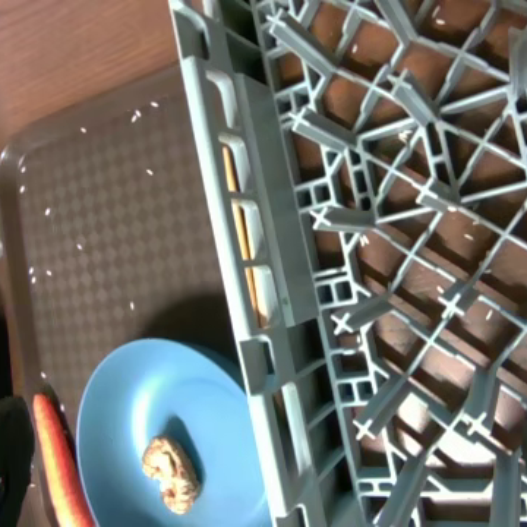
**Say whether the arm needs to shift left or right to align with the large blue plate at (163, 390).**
left

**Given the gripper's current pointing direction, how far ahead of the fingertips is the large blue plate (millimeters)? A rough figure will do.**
roughly 244 millimeters

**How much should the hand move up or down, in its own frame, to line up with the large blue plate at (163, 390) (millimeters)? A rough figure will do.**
192 millimeters down

